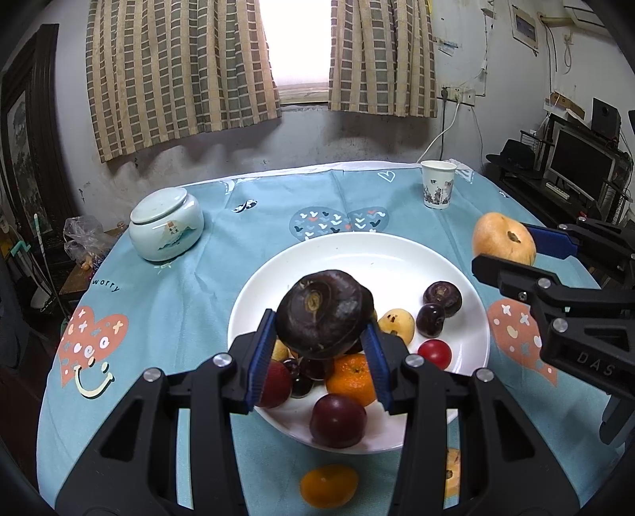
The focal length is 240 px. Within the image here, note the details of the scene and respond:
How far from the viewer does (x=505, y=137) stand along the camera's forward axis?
3.163 feet

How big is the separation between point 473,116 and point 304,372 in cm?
134.9

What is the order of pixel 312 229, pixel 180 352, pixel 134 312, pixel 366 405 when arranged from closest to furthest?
pixel 366 405, pixel 180 352, pixel 134 312, pixel 312 229

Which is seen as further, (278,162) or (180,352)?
(278,162)

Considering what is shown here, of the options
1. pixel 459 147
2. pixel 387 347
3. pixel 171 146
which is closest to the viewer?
pixel 387 347

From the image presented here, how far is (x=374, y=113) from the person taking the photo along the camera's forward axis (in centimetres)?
79.1

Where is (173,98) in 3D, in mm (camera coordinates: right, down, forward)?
(-545, -577, 665)

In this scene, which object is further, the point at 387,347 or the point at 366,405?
the point at 366,405

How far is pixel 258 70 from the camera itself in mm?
699

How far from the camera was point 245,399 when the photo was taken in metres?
0.07

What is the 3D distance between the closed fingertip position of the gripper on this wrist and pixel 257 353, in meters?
0.05

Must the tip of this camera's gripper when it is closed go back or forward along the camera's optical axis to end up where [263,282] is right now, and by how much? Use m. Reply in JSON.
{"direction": "forward", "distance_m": 0.137}

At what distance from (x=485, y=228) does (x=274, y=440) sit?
0.22 metres

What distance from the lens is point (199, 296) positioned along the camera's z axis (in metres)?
0.27

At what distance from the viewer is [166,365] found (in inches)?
7.92

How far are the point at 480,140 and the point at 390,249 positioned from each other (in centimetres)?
119.5

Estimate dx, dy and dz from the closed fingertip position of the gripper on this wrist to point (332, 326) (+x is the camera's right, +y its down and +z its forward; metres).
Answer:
(0.007, -0.003, -0.030)

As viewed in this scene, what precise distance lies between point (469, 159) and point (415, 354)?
4.441 ft

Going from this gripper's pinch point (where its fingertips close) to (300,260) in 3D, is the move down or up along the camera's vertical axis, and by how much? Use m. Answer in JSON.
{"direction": "up", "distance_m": 0.024}

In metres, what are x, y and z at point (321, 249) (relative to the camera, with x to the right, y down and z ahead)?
(0.005, -0.003, 0.307)

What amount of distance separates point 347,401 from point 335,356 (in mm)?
58

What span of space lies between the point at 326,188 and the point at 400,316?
1.140 ft

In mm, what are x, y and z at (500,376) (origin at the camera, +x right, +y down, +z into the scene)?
(187, 127, 171)

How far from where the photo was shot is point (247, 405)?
0.210ft

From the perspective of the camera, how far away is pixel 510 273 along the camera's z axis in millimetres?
97

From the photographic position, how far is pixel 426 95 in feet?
2.48

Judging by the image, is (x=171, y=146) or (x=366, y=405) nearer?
(x=366, y=405)
